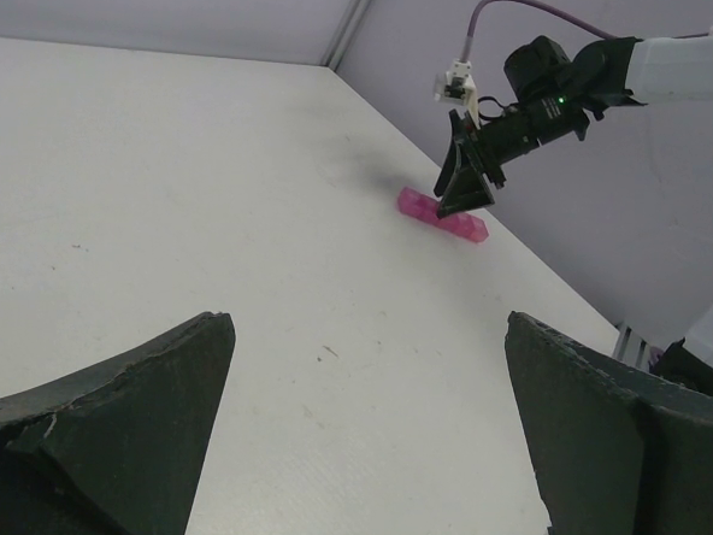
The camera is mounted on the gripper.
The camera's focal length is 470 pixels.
Along the camera's viewing axis, pixel (x=165, y=187) is 0.45 m out.
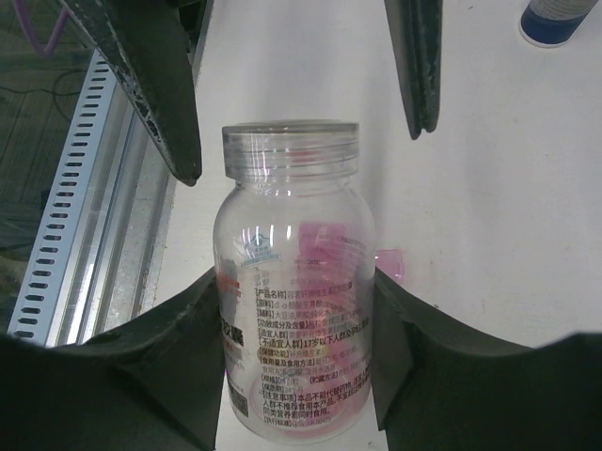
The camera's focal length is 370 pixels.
Along the camera's viewing axis, pixel (x=25, y=293) is 0.32 m out.
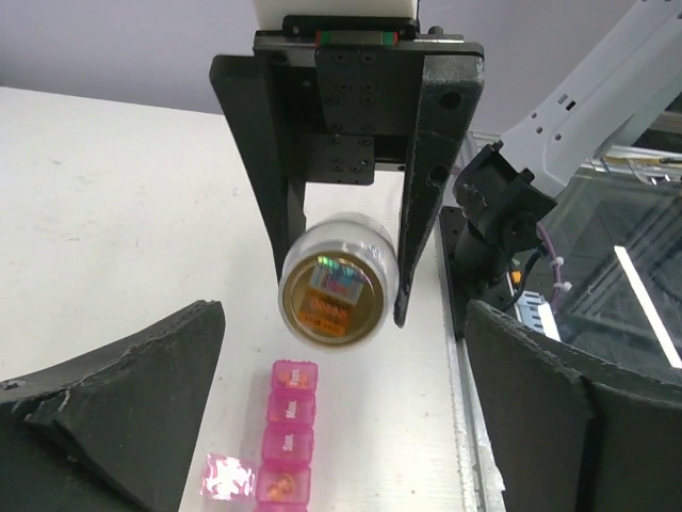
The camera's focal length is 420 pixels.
Along the camera's viewing axis, pixel (x=163, y=314) is 0.41 m out.
